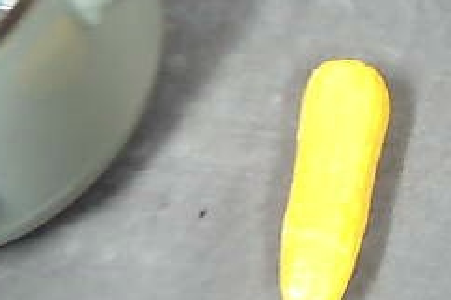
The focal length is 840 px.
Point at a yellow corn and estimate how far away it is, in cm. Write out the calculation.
Position in the image: (347, 103)
Edges: (291, 185), (370, 198)
Span in pixels = √((370 − 291)² + (198 − 185)²) = 80 px
Real span ≈ 3.7 cm
Distance from the camera = focal length × real span ÷ span in pixels = 840 × 3.7 ÷ 80 = 38.9 cm
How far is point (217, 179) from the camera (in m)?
0.450
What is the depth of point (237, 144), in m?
0.455
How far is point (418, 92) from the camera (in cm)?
43.1
